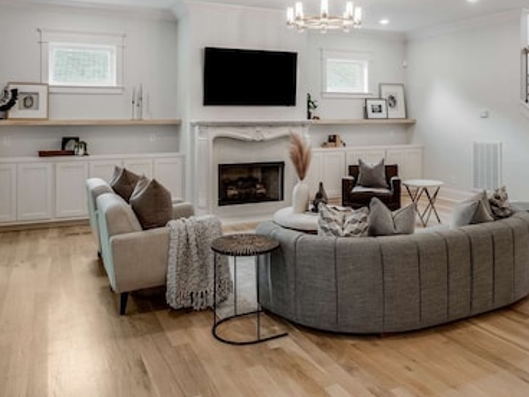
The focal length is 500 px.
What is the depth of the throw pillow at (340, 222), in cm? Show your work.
Edge pixels: (317, 218), (369, 224)
Physical size ≈ 34.6 cm
Size in pixels = √((369 - 317)² + (224 - 218)²) = 52 px
Depth = focal length × physical size / size in pixels = 500 × 34.6 / 52 = 332.7 cm
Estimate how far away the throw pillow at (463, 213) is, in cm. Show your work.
Edge pixels: (452, 226), (479, 201)
Physical size ≈ 26.5 cm
Size in pixels = √((479 - 452)² + (226 - 201)²) = 37 px
Depth = focal length × physical size / size in pixels = 500 × 26.5 / 37 = 358.1 cm
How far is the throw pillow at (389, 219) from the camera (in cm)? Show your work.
Edge pixels: (368, 217), (416, 217)
Physical size ≈ 32.0 cm
Size in pixels = 416 - 368 = 48 px
Depth = focal length × physical size / size in pixels = 500 × 32.0 / 48 = 333.3 cm
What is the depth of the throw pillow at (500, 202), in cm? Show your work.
Edge pixels: (495, 189), (503, 218)
Physical size ≈ 23.6 cm
Size in pixels = √((503 - 495)² + (218 - 189)²) = 30 px
Depth = focal length × physical size / size in pixels = 500 × 23.6 / 30 = 393.3 cm
